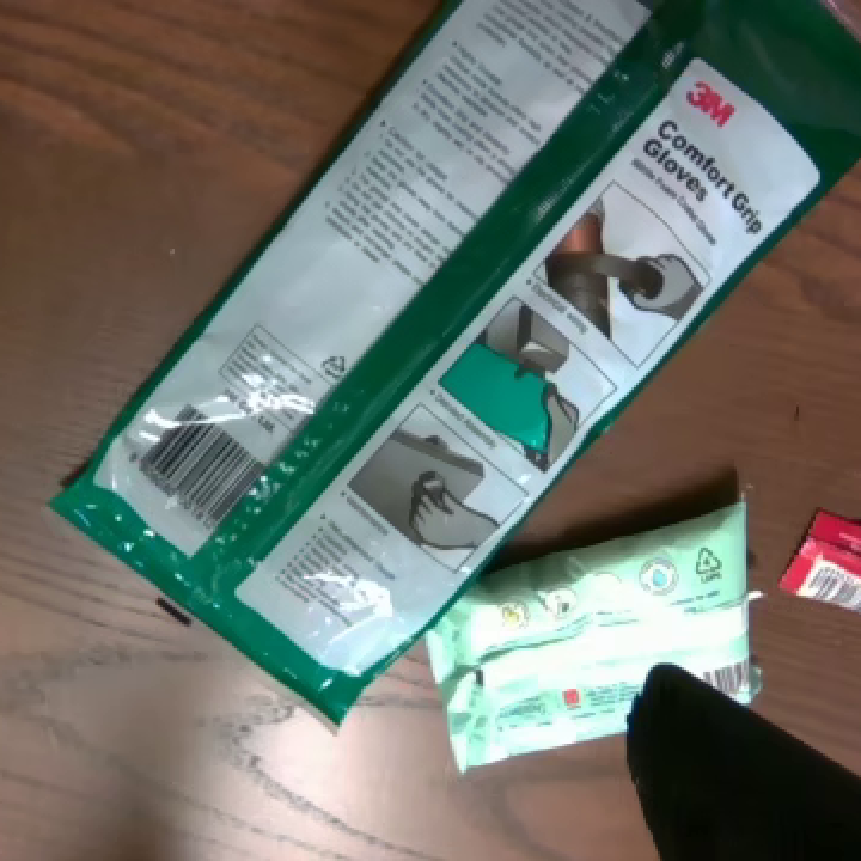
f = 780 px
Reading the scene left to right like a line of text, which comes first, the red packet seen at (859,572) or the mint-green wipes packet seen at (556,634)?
the mint-green wipes packet

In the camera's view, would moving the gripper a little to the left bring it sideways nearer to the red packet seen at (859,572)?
no

